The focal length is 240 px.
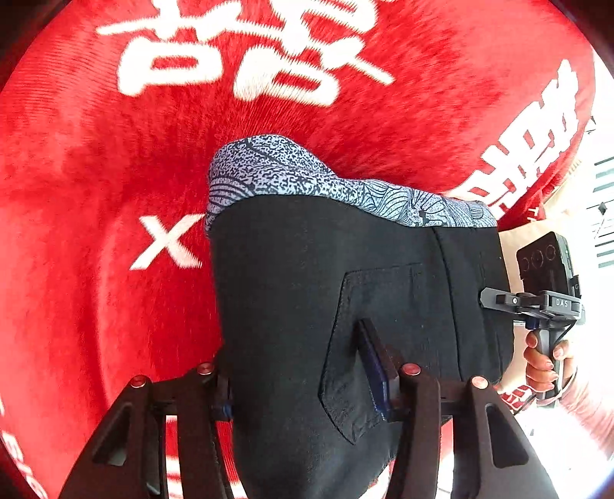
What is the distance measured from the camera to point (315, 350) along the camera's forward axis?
102 millimetres

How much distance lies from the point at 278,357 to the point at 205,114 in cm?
14.5

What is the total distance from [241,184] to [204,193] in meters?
0.09

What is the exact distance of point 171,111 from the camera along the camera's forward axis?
0.11m

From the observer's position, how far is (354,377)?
0.11 meters

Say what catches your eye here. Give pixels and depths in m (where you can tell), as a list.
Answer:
- red cloth (96, 153)
- blue patterned waistband (291, 177): 0.119 m
- folded black pants (307, 288): 0.107 m
- pink sleeve (587, 407)

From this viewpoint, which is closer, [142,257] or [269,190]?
[269,190]

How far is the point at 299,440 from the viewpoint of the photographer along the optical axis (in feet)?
0.26

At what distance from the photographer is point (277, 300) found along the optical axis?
10.2 centimetres

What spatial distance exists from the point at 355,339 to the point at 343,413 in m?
0.04

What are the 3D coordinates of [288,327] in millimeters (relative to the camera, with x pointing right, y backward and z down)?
(-8, -100, 28)

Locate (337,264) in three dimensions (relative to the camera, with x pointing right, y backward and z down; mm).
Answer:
(16, -119, 1)

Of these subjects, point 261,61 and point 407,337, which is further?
point 407,337

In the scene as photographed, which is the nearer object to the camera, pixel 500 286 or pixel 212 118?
pixel 212 118

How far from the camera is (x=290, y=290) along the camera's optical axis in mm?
104

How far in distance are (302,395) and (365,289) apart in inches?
2.57

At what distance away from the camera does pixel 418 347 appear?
137mm

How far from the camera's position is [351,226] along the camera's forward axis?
13.3 centimetres
